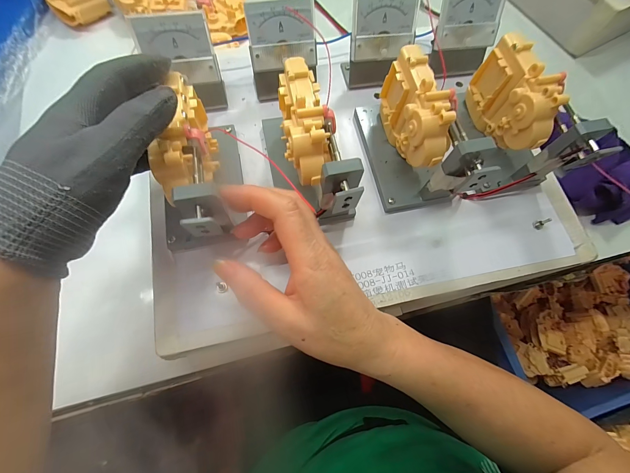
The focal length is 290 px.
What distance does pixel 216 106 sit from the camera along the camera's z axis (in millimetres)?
301

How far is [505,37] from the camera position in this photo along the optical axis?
0.831 ft

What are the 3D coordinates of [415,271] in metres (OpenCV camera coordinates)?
(0.090, 0.031, 0.257)

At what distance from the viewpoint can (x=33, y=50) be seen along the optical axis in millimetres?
399

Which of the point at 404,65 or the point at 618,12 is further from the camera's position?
the point at 618,12

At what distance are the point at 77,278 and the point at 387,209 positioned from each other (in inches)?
12.50

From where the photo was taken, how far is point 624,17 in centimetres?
41.2

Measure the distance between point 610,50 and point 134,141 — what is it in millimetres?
684

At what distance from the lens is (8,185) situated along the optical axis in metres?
0.135

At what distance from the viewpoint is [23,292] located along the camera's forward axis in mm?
152

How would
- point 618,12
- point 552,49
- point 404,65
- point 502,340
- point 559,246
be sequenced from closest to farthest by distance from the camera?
point 404,65 → point 559,246 → point 618,12 → point 552,49 → point 502,340

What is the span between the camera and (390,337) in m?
0.203

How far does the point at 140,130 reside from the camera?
6.47 inches

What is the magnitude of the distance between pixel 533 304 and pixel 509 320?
6.7 cm

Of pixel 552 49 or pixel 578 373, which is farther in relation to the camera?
pixel 578 373

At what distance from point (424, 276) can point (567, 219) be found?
15.8 centimetres

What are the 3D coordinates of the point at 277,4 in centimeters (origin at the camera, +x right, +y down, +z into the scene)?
(-3.3, -20.9, 25.9)

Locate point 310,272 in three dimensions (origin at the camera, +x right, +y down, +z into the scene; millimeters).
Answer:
(-2, 22, 178)

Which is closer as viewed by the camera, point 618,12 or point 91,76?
point 91,76

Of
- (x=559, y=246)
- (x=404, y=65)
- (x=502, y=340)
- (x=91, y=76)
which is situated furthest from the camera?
(x=502, y=340)

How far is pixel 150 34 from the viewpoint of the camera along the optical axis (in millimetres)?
250

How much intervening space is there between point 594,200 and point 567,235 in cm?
12.1

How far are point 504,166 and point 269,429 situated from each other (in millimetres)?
735
